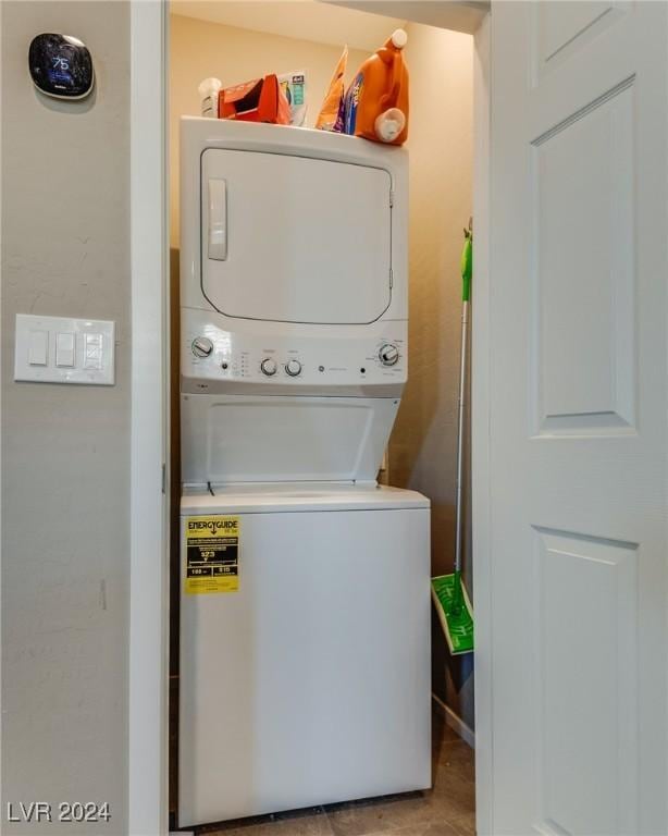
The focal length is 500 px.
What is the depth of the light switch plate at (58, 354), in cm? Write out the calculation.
Edges: (14, 347), (115, 352)
Actual size ~ 19.0 cm
Size in the image = sqrt((115 - 14)**2 + (352 - 347)**2) = 101 px
Depth = focal length * actual size / size in the image = 500 * 19.0 / 101 = 94.1 cm
